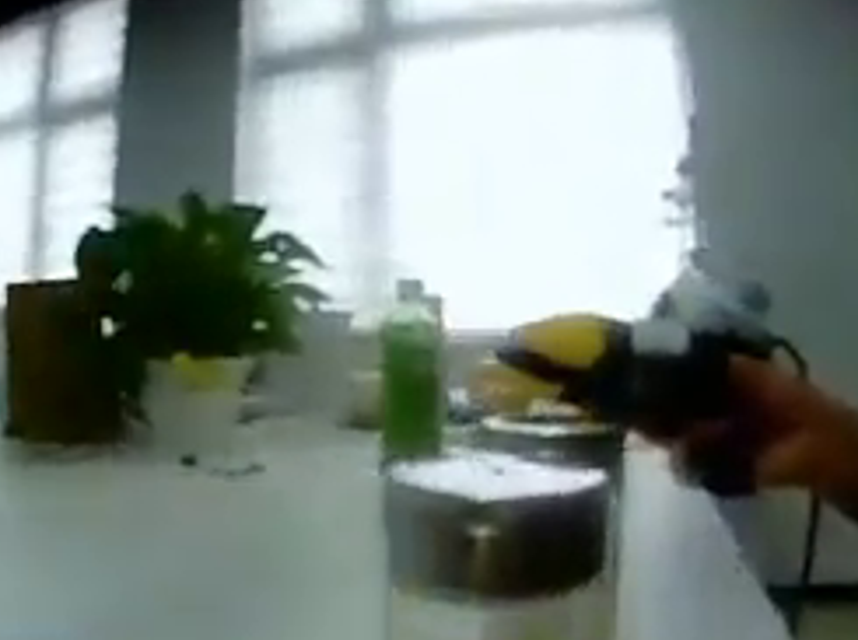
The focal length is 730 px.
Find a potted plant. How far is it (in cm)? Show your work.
Pixel: (201, 292)
Opposite edges: (116, 380), (258, 207)
Size in pixels = sqrt((258 - 116)**2 + (380 - 207)**2) = 224 px
Physical size ~ 32.9 cm
Distance = focal length * physical size / size in pixels = 730 * 32.9 / 224 = 107.2 cm
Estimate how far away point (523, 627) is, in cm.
15.5
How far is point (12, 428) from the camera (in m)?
1.099
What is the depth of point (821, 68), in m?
2.048
